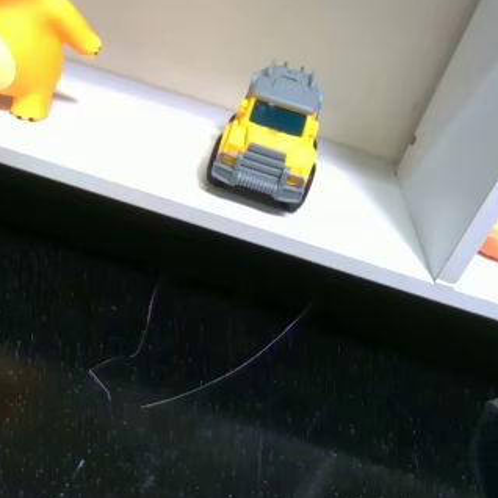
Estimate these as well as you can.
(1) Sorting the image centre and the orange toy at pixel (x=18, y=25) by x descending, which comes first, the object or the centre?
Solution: the centre
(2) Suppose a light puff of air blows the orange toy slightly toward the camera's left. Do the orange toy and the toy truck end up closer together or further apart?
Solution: further apart
